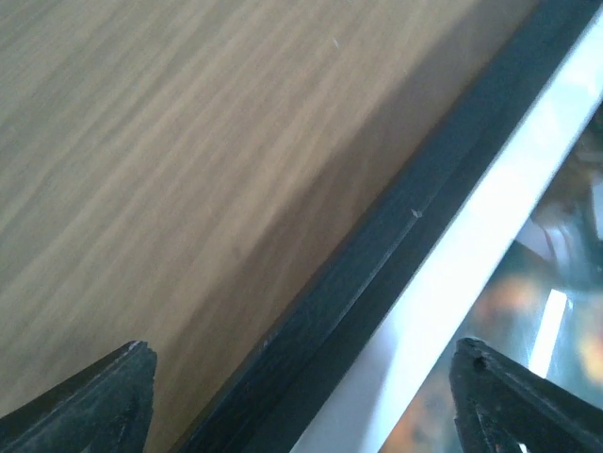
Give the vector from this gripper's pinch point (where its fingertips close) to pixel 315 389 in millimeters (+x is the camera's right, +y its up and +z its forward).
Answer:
(3, -10, 9)

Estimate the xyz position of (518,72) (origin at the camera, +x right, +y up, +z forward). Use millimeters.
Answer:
(86, 62, 144)

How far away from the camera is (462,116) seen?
137 millimetres

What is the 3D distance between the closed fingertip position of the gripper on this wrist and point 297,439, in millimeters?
22

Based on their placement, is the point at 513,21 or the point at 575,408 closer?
the point at 575,408

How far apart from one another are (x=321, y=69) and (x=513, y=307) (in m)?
0.105

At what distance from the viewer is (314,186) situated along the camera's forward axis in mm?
125

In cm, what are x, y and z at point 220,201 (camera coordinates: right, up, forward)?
(-2.6, 0.9, 11.8)

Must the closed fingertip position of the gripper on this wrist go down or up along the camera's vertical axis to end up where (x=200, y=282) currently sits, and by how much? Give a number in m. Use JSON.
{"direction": "up", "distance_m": 0.019}

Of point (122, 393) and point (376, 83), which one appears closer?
point (122, 393)

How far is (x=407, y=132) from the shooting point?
0.136 meters

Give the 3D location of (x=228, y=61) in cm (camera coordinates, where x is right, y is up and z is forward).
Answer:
(-2.5, 6.0, 13.0)

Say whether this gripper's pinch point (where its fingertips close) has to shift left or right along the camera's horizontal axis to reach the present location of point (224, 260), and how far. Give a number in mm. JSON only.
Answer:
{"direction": "left", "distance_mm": 24}

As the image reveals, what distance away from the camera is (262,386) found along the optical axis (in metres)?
0.105

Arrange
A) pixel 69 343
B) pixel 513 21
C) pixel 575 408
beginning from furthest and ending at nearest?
pixel 513 21, pixel 69 343, pixel 575 408

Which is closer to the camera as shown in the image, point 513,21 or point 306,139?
point 306,139

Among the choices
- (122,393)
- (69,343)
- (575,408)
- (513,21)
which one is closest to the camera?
(575,408)

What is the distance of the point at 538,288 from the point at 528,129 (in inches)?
2.26

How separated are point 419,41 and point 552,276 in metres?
0.102

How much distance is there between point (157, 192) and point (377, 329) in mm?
79

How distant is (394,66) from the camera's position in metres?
0.142

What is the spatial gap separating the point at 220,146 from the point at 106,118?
37mm

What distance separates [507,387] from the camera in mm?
69

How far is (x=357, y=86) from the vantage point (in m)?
0.137

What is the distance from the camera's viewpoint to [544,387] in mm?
66

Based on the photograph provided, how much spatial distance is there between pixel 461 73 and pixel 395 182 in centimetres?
5.9

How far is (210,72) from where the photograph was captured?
0.419ft
